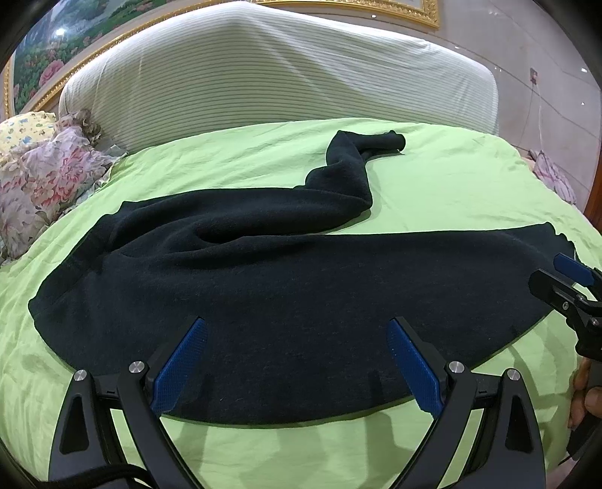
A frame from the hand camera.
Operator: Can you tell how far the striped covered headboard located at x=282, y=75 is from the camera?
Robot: Around 44 cm.
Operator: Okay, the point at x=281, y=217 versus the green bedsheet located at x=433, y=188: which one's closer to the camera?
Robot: The point at x=281, y=217.
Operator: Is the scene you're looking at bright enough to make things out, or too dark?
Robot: Bright enough
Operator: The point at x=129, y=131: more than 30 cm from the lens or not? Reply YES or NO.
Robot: YES.
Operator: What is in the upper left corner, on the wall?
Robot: It is a colourful painting in an ornate gold frame.
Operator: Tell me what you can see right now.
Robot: A pair of black pants with one leg folded back lies on a light green bedsheet in front of a covered headboard, with black and blue gripper jaws in the foreground.
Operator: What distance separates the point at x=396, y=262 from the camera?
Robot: Around 20 cm.
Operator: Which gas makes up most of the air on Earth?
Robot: Nitrogen
